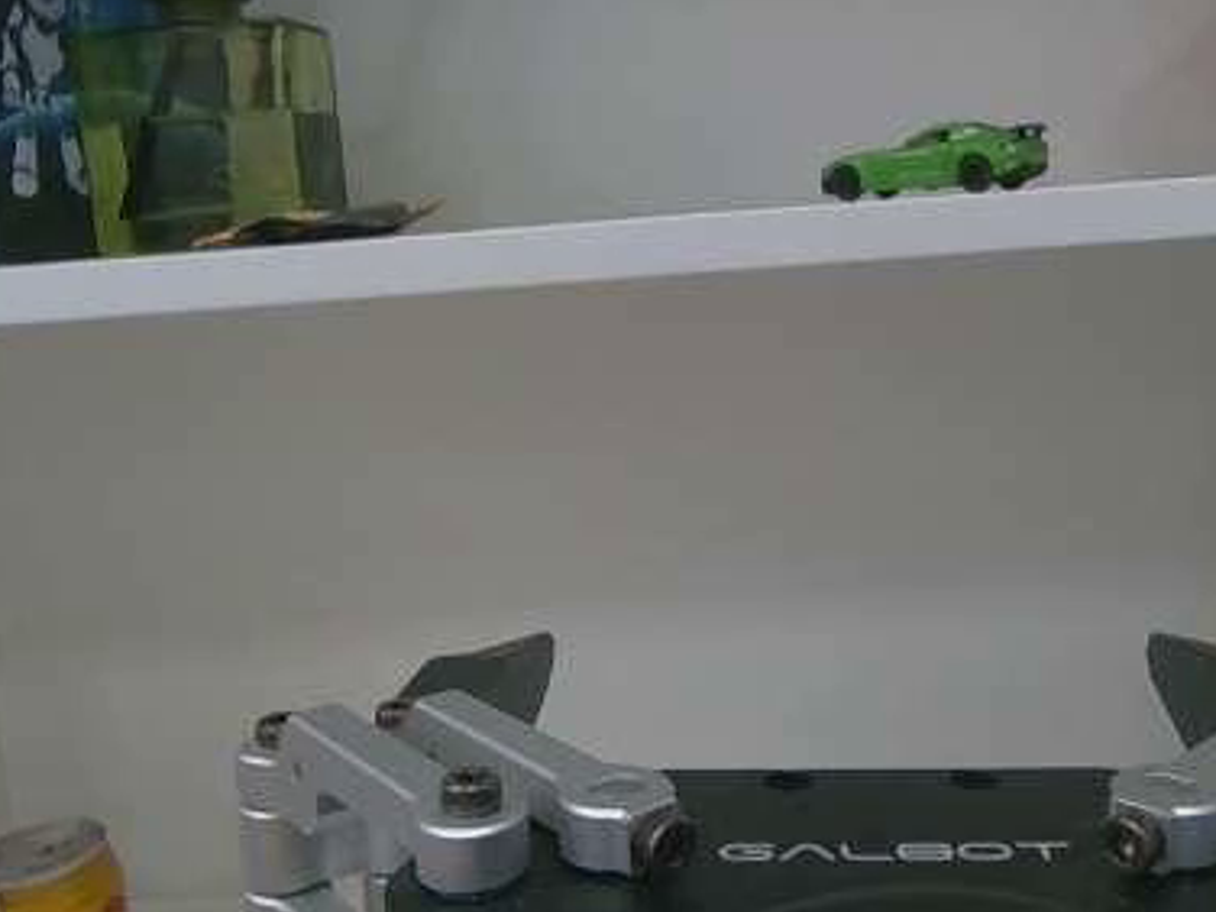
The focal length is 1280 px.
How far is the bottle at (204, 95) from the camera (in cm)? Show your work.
True span ≈ 9.9 cm
Opposite edges: (78, 115), (331, 77)
Apparent span = √((331 − 78)² + (115 − 77)²) = 256 px
Depth = focal length × true span ÷ apparent span = 1280 × 9.9 ÷ 256 = 49.5 cm
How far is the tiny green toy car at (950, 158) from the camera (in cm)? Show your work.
True span ≈ 8.0 cm
Opposite edges: (824, 168), (1050, 151)
Apparent span = √((1050 − 824)² + (168 − 151)²) = 227 px
Depth = focal length × true span ÷ apparent span = 1280 × 8.0 ÷ 227 = 45.1 cm
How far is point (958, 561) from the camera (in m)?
0.652
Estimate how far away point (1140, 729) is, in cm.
66.1
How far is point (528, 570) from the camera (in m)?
0.657
